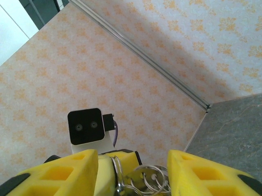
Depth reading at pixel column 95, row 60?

about 827 mm

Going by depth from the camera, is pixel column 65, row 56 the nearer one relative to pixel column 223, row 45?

no

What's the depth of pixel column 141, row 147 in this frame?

about 803 mm

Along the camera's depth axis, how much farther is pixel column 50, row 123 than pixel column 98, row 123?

about 537 mm

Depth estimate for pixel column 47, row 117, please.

about 738 mm

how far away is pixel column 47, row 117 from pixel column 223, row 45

about 775 mm

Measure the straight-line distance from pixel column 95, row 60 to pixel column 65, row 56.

about 149 mm

